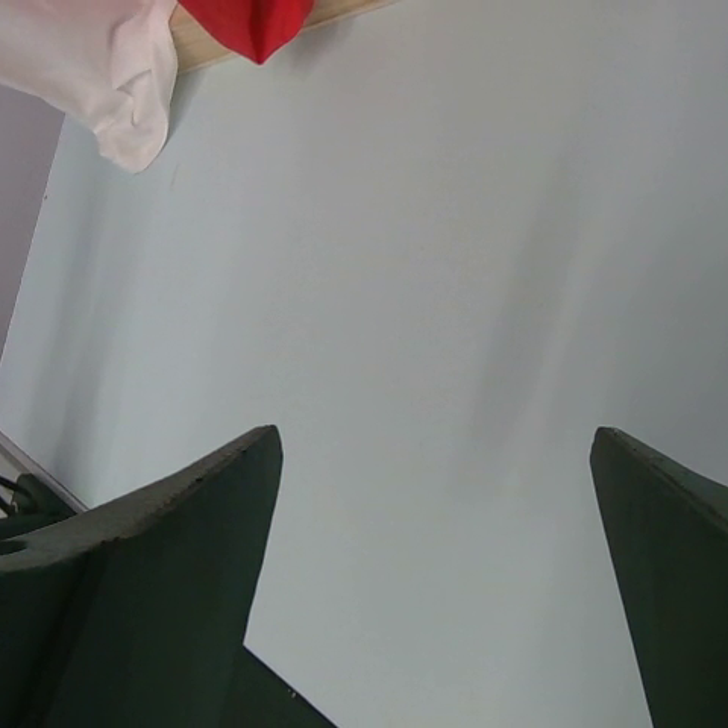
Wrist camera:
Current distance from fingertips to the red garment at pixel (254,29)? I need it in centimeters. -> 37.1
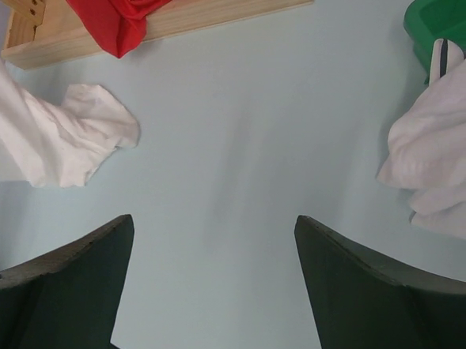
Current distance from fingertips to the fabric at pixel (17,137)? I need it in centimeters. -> 42.3
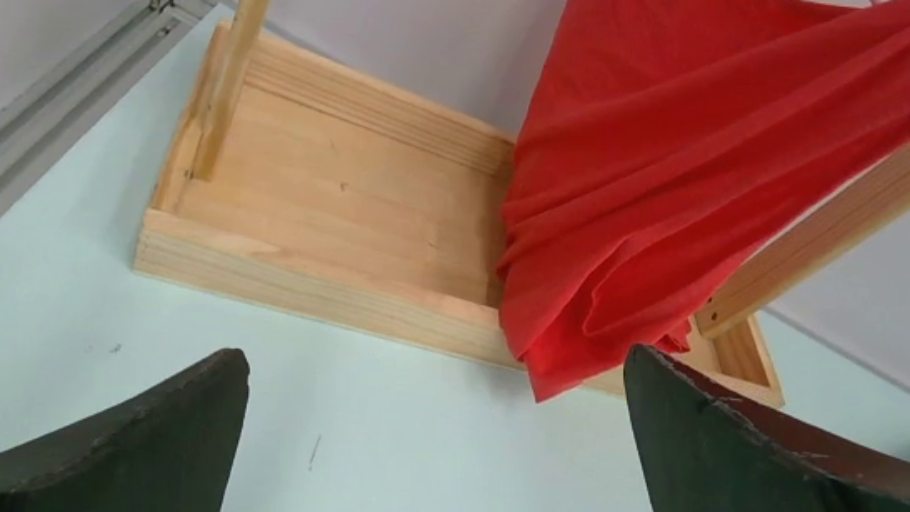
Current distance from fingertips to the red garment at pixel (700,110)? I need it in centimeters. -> 32.0
